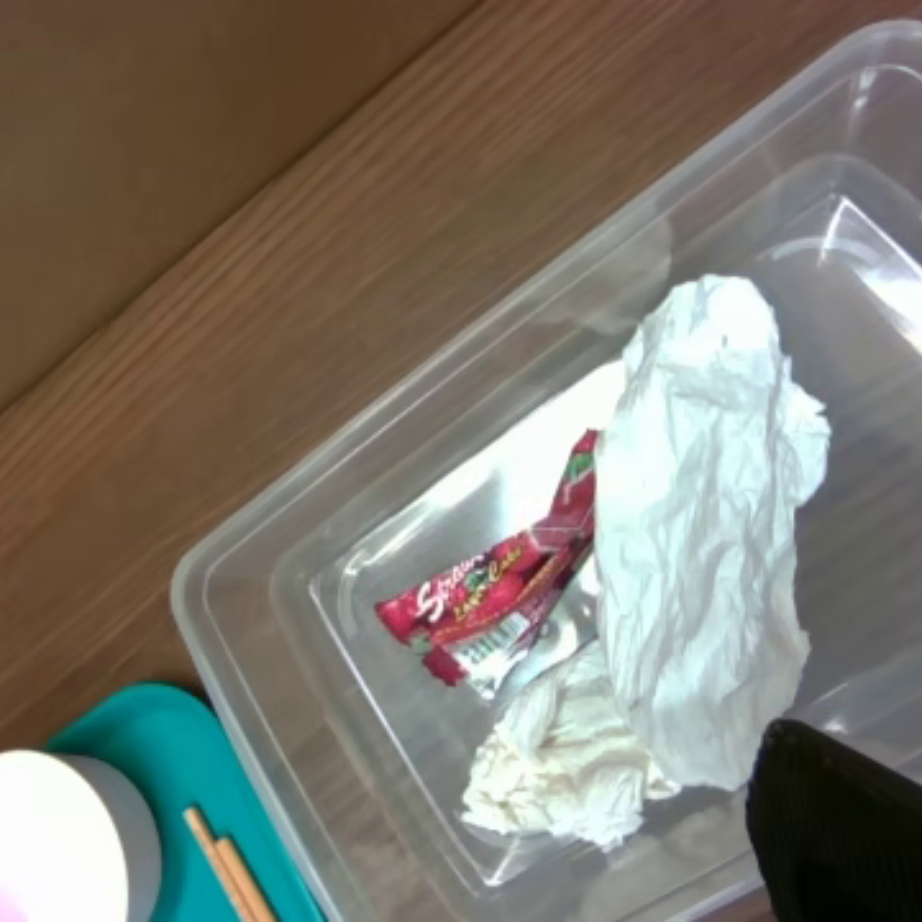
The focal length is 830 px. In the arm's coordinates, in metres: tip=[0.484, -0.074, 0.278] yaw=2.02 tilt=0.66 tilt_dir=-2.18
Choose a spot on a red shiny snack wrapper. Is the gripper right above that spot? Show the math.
Red shiny snack wrapper: pixel (505, 577)
Going straight down, the gripper lands at: (586, 623)
Offset right in the image ≈ -0.028 m
Offset up in the image ≈ 0.019 m
Image right, in the arm's axes = (cos(yaw), sin(yaw)) = (cos(2.02), sin(2.02)) = (-0.434, 0.901)
Image up, in the arm's axes = (-sin(yaw), cos(yaw)) = (-0.901, -0.434)
Move = offset right × image right + offset up × image up = -0.028 × (-0.434, 0.901) + 0.019 × (-0.901, -0.434) = (-0.005, -0.033) m
New position = tip + move = (0.484, -0.074) + (-0.005, -0.033) = (0.479, -0.107) m
Length of the move = √((-0.005)² + (-0.033)²) = 0.033 m
Lined up (within 0.02 m)? 0.033 ≥ 0.02, so no
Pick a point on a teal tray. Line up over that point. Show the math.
Teal tray: pixel (154, 733)
Going straight down, the gripper lands at: (586, 623)
Offset right in the image ≈ -0.218 m
Offset up in the image ≈ -0.063 m
Image right, in the arm's axes = (cos(yaw), sin(yaw)) = (cos(2.02), sin(2.02)) = (-0.434, 0.901)
Image up, in the arm's axes = (-sin(yaw), cos(yaw)) = (-0.901, -0.434)
Move = offset right × image right + offset up × image up = -0.218 × (-0.434, 0.901) + (-0.063) × (-0.901, -0.434) = (0.151, -0.169) m
New position = tip + move = (0.484, -0.074) + (0.151, -0.169) = (0.635, -0.243) m
Length of the move = √(0.151² + (-0.169)²) = 0.227 m
Lined up before moving (within 0.02 m)? 0.227 ≥ 0.02, so no
